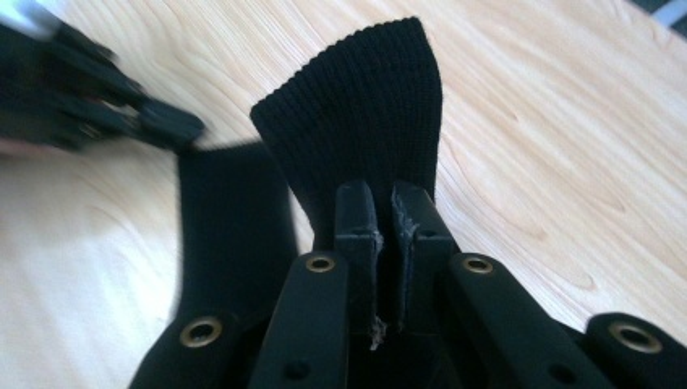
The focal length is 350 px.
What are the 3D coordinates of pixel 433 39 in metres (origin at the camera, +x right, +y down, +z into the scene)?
(0.078, -0.133, 0.303)

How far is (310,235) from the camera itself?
0.229 meters

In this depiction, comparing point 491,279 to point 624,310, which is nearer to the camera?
point 491,279

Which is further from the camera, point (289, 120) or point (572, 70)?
point (572, 70)

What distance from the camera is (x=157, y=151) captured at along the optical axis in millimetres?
247

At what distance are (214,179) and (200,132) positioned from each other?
33mm

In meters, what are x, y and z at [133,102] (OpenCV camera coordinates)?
(-0.126, -0.055, 0.211)

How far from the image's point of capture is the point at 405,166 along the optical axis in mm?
117

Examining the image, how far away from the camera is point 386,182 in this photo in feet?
0.376

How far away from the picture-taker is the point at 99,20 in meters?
0.291

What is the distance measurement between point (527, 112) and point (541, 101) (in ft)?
0.061

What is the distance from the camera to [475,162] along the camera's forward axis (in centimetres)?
25.9

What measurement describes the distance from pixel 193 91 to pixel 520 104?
258 mm

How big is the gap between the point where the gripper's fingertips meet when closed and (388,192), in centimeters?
0.9

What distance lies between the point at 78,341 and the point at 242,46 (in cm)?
23.3

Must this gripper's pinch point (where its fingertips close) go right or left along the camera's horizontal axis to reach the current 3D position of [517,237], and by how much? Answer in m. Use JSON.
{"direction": "right", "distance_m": 0.110}

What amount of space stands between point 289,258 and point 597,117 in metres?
0.266

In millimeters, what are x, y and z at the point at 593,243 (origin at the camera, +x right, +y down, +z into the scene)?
(172, 34, 240)

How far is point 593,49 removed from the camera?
1.018 ft

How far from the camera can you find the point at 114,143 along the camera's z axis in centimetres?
24.7

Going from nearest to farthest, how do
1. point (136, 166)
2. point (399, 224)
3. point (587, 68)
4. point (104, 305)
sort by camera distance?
point (399, 224)
point (104, 305)
point (136, 166)
point (587, 68)

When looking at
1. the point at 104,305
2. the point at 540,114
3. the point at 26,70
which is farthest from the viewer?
the point at 540,114

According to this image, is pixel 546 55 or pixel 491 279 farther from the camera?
pixel 546 55

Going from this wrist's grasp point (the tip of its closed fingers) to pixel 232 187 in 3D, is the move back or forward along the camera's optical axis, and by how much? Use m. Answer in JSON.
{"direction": "forward", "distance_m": 0.125}

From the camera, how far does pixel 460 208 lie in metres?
0.245

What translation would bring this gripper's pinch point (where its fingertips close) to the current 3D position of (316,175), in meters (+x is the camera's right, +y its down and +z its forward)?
(-0.017, -0.012, 0.002)

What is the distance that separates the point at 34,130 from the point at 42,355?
12.4cm
